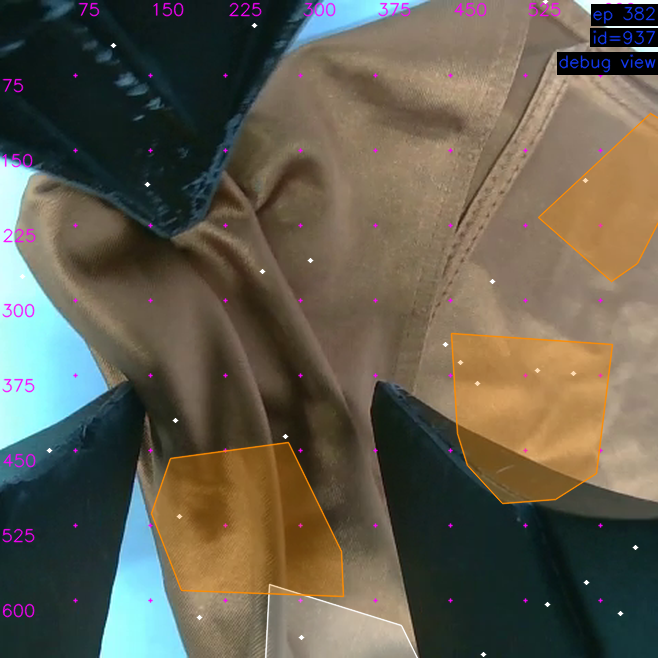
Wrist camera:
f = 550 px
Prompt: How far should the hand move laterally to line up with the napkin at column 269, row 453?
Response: Roughly 0.5 cm right for the napkin at column 269, row 453.

